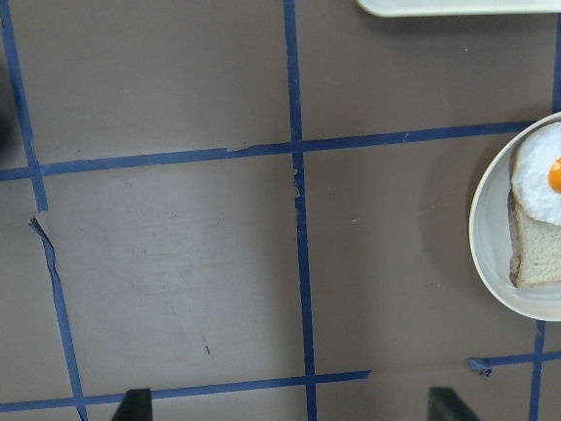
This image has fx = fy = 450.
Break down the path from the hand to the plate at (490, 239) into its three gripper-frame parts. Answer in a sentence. From the current fingertip position, the plate at (490, 239) is reached by moving 8.4 inches right, 1.0 inches up and 10.7 inches forward.
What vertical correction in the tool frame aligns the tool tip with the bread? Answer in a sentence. From the hand camera's perspective, the bread is offset from the gripper centerline by 1.0 inches up.
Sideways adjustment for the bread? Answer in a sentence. The lateral shift required before the jaws line up with the bread is 10.0 inches right.
